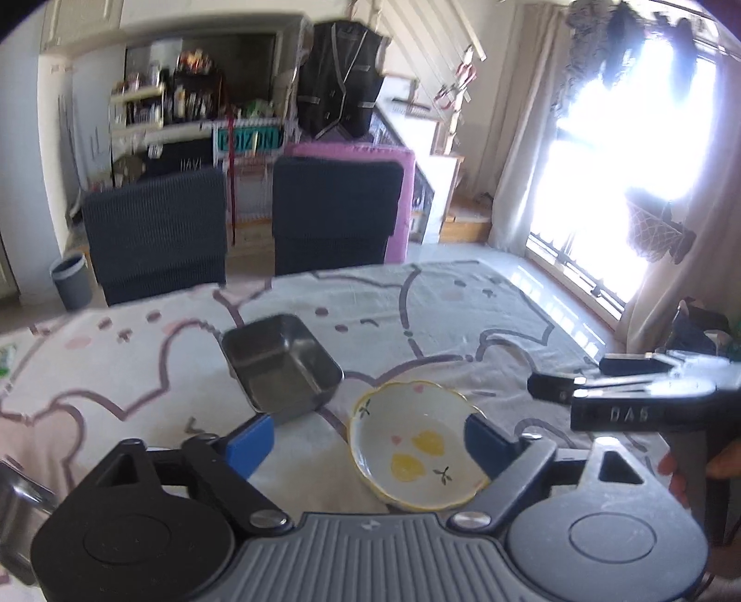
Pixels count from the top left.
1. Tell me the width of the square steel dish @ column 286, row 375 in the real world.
0.106 meters
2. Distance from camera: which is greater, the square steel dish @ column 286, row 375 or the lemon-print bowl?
the square steel dish
